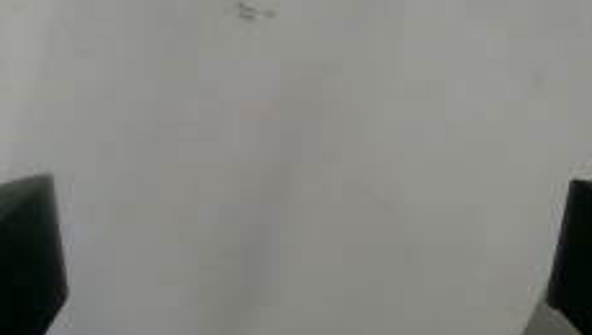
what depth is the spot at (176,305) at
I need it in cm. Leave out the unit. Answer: 25
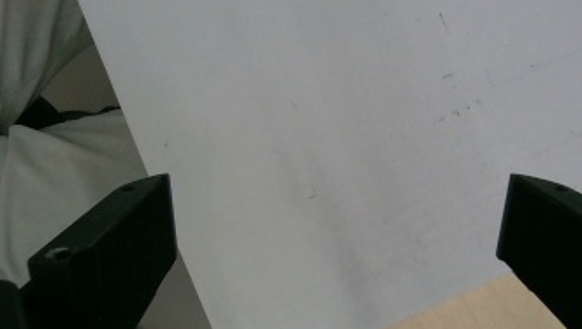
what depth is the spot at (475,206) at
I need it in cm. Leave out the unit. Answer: 26
